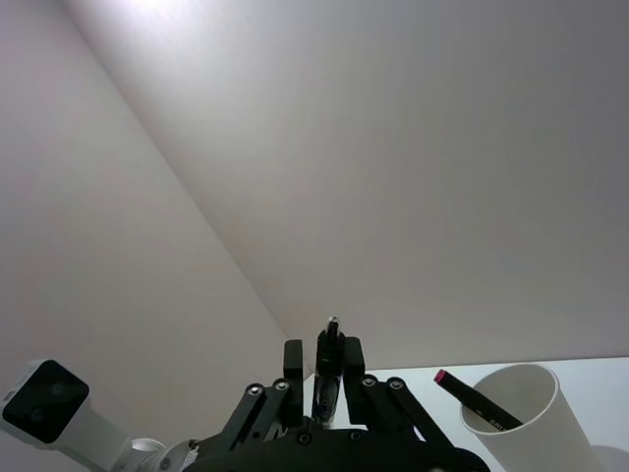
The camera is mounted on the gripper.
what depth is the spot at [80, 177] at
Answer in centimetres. 70.9
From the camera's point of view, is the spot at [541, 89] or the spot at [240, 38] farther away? spot at [240, 38]
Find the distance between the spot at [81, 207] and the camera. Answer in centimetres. 69.5
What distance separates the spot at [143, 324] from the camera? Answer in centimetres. 72.0
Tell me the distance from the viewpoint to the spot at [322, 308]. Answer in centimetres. 76.4
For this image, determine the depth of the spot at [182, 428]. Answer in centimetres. 71.7
